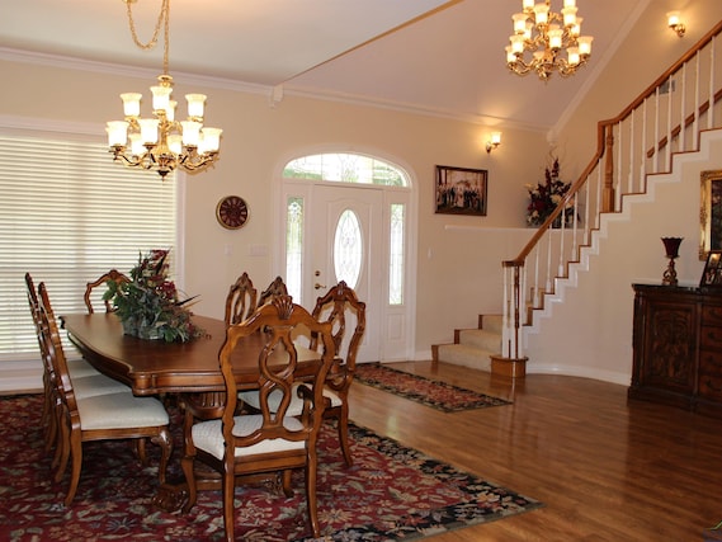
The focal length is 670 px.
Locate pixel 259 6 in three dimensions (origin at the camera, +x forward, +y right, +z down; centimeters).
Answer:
(450, -68, -177)

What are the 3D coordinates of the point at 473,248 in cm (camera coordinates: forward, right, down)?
(809, 136, -27)

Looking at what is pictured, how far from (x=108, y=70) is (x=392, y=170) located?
3155mm

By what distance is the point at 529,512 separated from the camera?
324cm

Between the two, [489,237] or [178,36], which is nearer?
[178,36]

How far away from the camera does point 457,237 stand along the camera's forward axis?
796cm

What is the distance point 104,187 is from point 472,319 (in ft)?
14.5

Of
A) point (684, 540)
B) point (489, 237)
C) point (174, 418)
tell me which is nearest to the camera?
point (684, 540)

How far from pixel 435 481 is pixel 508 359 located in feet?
11.0

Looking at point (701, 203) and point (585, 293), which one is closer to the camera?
point (701, 203)

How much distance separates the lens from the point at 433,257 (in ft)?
25.6

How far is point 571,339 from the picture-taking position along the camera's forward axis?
22.9 feet

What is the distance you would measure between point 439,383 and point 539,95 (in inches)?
154

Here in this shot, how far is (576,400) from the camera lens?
5.78 metres

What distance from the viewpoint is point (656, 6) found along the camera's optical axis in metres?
7.50

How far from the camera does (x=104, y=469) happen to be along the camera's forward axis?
12.2 ft

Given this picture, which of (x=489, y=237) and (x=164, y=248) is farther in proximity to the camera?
(x=489, y=237)

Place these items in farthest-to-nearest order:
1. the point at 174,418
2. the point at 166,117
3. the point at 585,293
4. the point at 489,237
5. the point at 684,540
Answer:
the point at 489,237, the point at 585,293, the point at 174,418, the point at 166,117, the point at 684,540

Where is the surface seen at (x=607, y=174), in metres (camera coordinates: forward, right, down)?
(6.81, 2.48, -0.97)

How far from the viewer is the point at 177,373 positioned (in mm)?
2839

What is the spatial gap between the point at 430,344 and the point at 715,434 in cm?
354

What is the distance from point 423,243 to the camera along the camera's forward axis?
7.71m

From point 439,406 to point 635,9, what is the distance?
5228 millimetres
